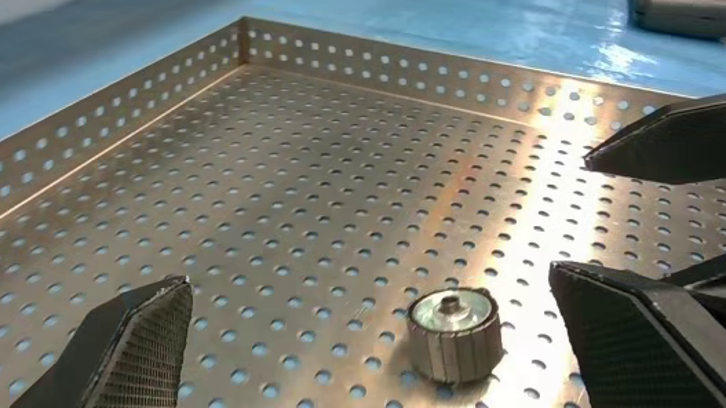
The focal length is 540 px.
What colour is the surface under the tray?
Bright blue.
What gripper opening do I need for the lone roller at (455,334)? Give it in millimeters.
36 mm
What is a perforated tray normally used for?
It is used to hold parts while letting liquid or air pass through the holes.
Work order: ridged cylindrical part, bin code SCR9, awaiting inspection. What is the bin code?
The bin code is SCR9.
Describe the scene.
A shallow metal tray with rows of round holes sits on a shiny blue surface. A short, ridged cylindrical part stands inside it near the front. Dark gripper fingers reach in from the left and right edges of the view.
